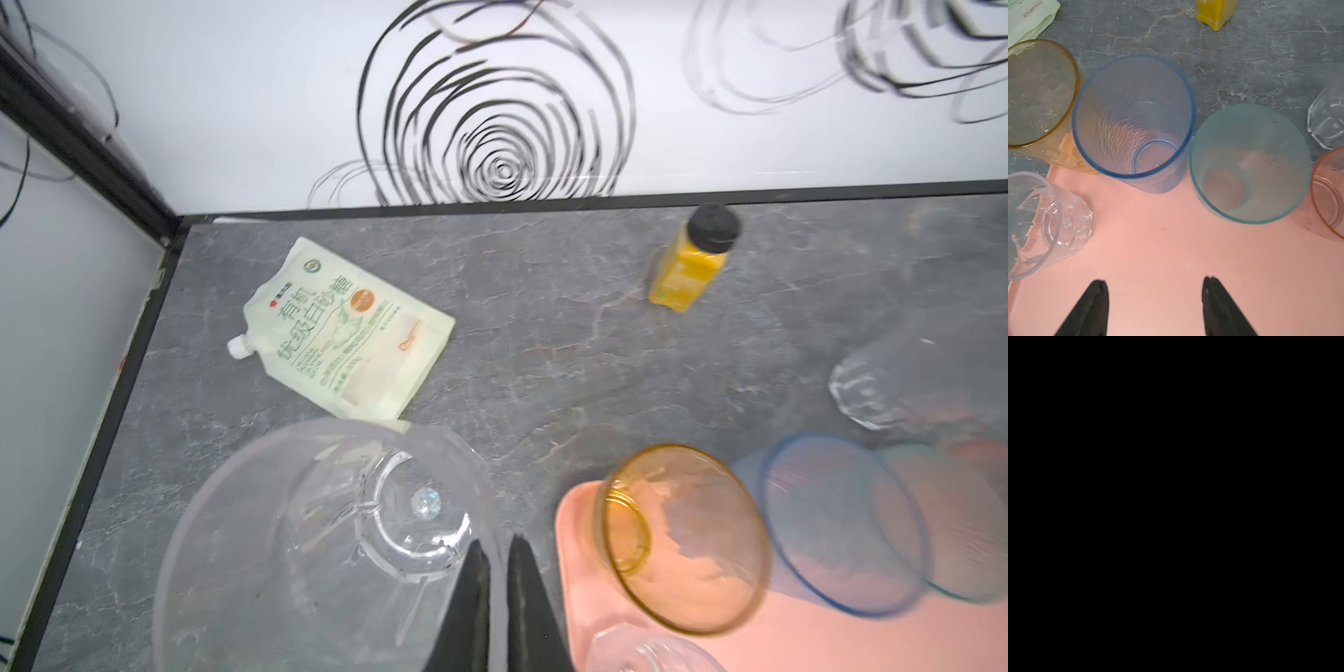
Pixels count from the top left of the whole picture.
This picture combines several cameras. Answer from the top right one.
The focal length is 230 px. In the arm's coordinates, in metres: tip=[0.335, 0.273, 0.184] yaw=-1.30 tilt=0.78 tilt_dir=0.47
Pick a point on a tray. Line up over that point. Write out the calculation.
Tray: pixel (1297, 293)
Where the gripper would land: (1180, 253)
Error right in the image ≈ 0.114 m
Error up in the image ≈ -0.033 m
Image right, in the arm's axes = (cos(yaw), sin(yaw)) = (cos(-1.30), sin(-1.30)) = (0.267, -0.964)
Image up, in the arm's axes = (-sin(yaw), cos(yaw)) = (0.964, 0.267)
Move = error right × image right + error up × image up = 0.114 × (0.267, -0.964) + (-0.033) × (0.964, 0.267) = (-0.001, -0.119) m
New position = tip + move = (0.335, 0.273) + (-0.001, -0.119) = (0.334, 0.154) m
Distance to move = √((-0.001)² + (-0.119)²) = 0.119 m
Lined up before moving (within 0.02 m)? 0.119 ≥ 0.02, so no
